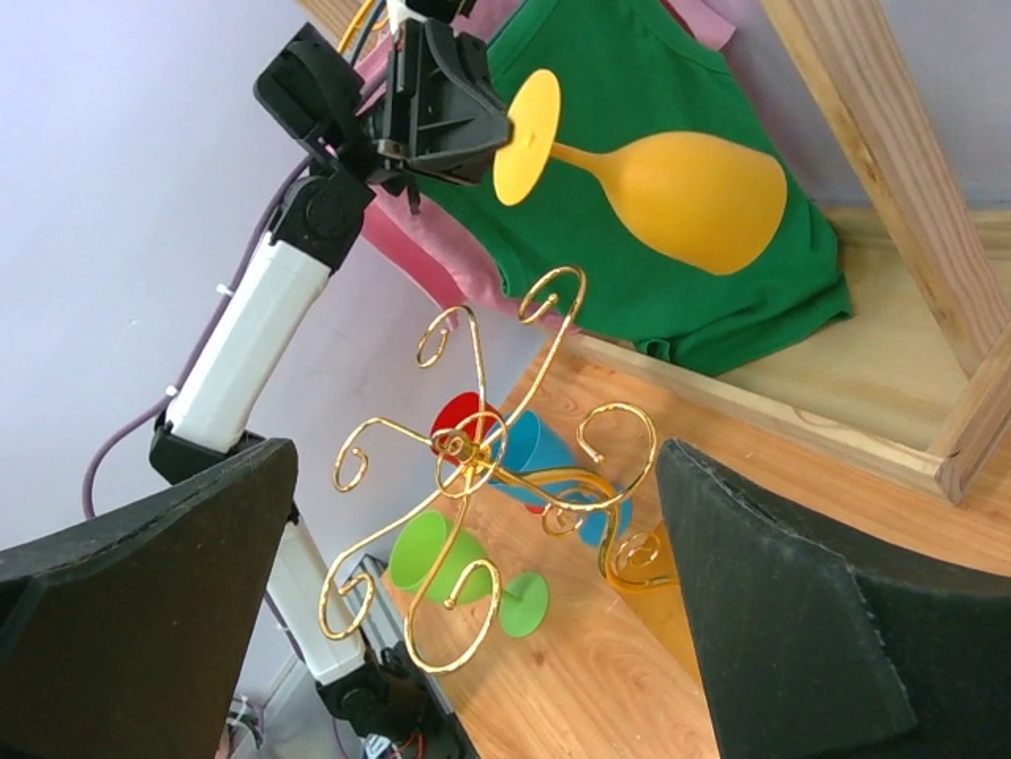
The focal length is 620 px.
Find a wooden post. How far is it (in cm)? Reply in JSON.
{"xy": [841, 43], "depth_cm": 30.2}
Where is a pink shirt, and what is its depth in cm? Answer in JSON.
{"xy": [433, 249], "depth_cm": 73.3}
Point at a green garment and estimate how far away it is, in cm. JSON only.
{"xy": [637, 78], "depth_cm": 55.2}
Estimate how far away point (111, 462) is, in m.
0.80
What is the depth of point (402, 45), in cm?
41.8
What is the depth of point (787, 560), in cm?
8.4
